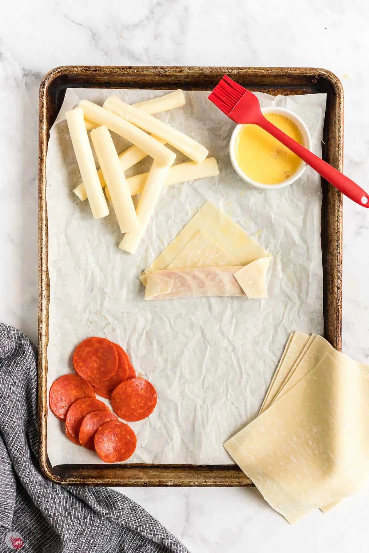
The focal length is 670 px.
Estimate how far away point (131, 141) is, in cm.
74.3
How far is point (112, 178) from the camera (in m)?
0.738
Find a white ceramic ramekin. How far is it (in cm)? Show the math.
Pixel: (305, 143)
Opposite edges: (241, 178), (302, 120)
Size in the image = √((302 - 241)² + (178 - 120)²) = 84 px
True size ≈ 9.1 cm
Depth = focal length · true size / size in the image = 670 · 9.1 / 84 = 72.6 cm
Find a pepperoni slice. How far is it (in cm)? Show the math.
Pixel: (96, 359)
Opposite edges: (73, 356), (117, 362)
Size in the image = √((117 - 73)² + (362 - 356)²) = 44 px
True size ≈ 4.9 cm
Depth = focal length · true size / size in the image = 670 · 4.9 / 44 = 74.6 cm
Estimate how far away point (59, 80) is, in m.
0.760
